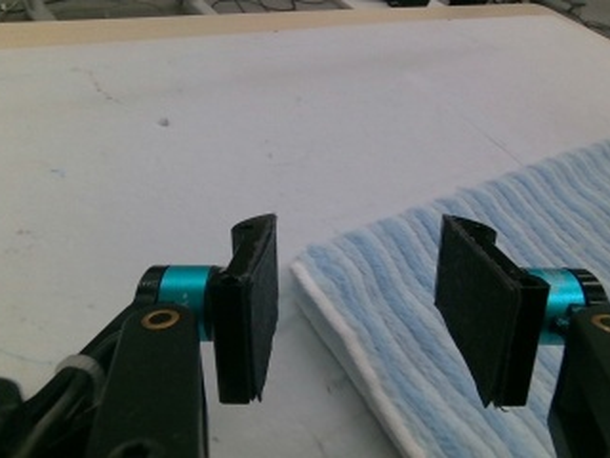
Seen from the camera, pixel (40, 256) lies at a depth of 16 cm.
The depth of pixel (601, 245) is 22 cm.
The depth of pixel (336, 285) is 16 cm.
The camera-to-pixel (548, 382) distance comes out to 15 cm.
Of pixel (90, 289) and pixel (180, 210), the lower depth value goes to pixel (90, 289).
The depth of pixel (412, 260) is 18 cm.
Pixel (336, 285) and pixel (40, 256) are 11 cm apart.
